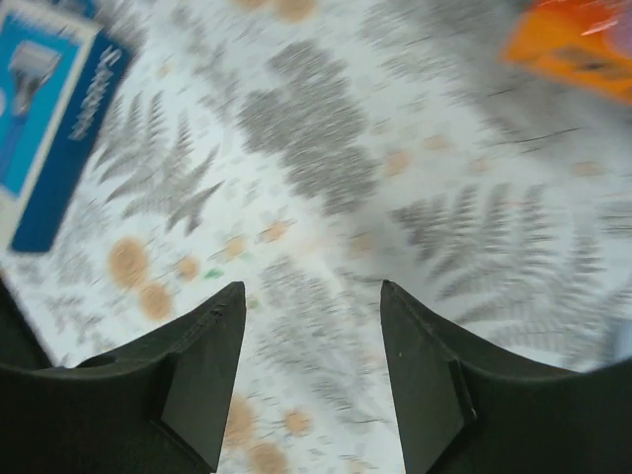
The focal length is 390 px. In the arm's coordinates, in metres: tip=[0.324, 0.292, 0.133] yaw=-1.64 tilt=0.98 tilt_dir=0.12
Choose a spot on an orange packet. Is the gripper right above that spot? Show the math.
Orange packet: pixel (576, 41)
Spot straight below the gripper: (362, 283)
Gap right in the picture ≈ 0.105 m
Gap up in the picture ≈ 0.103 m
Picture right, in the arm's axes = (cos(yaw), sin(yaw)) = (cos(-1.64), sin(-1.64)) = (-0.069, -0.998)
Picture up, in the arm's axes = (-sin(yaw), cos(yaw)) = (0.998, -0.069)
Move = gap right · picture right + gap up · picture up = 0.105 · (-0.069, -0.998) + 0.103 · (0.998, -0.069) = (0.096, -0.112) m
New position = tip + move = (0.324, 0.292) + (0.096, -0.112) = (0.420, 0.180) m
Length of the move = √(0.096² + (-0.112)²) = 0.148 m
Lined up (within 0.02 m)? 0.148 ≥ 0.02, so no
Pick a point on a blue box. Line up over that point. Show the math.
Blue box: pixel (62, 68)
Spot straight below the gripper: (362, 283)
Gap right in the picture ≈ -0.222 m
Gap up in the picture ≈ 0.163 m
Picture right, in the arm's axes = (cos(yaw), sin(yaw)) = (cos(-1.64), sin(-1.64)) = (-0.069, -0.998)
Picture up, in the arm's axes = (-sin(yaw), cos(yaw)) = (0.998, -0.069)
Move = gap right · picture right + gap up · picture up = -0.222 · (-0.069, -0.998) + 0.163 · (0.998, -0.069) = (0.178, 0.210) m
New position = tip + move = (0.324, 0.292) + (0.178, 0.210) = (0.502, 0.502) m
Length of the move = √(0.178² + 0.210²) = 0.275 m
Lined up already (within 0.02 m)? 0.275 ≥ 0.02, so no
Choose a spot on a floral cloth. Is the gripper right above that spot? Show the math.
Floral cloth: pixel (306, 150)
Spot straight below the gripper: (362, 283)
Gap right in the picture ≈ -0.037 m
Gap up in the picture ≈ 0.093 m
Picture right, in the arm's axes = (cos(yaw), sin(yaw)) = (cos(-1.64), sin(-1.64)) = (-0.069, -0.998)
Picture up, in the arm's axes = (-sin(yaw), cos(yaw)) = (0.998, -0.069)
Move = gap right · picture right + gap up · picture up = -0.037 · (-0.069, -0.998) + 0.093 · (0.998, -0.069) = (0.095, 0.031) m
New position = tip + move = (0.324, 0.292) + (0.095, 0.031) = (0.419, 0.323) m
Length of the move = √(0.095² + 0.031²) = 0.100 m
Lined up (within 0.02 m)? 0.100 ≥ 0.02, so no
